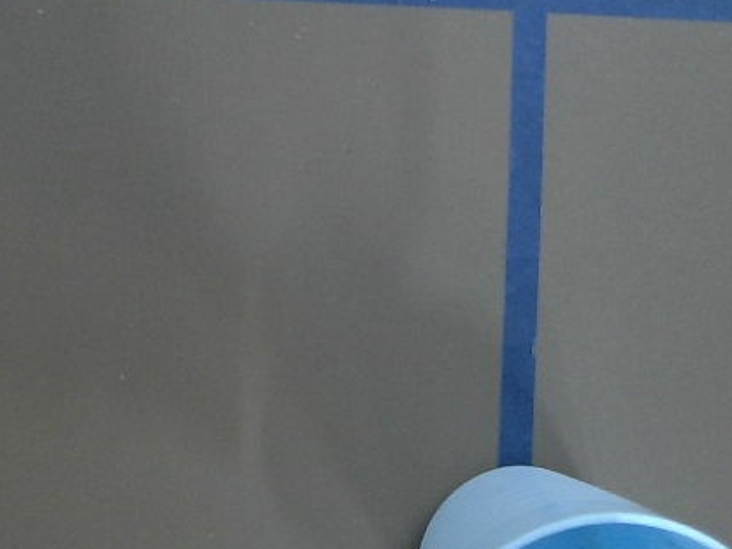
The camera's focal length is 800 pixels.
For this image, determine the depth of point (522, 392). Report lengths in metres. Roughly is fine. 0.23 m.
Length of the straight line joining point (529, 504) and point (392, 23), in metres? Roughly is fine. 0.14 m.
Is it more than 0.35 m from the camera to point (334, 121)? No.
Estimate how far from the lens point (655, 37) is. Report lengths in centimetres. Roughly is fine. 23 cm.
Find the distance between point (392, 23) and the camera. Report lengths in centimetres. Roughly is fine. 23 cm.
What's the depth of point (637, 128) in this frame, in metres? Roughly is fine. 0.23 m.
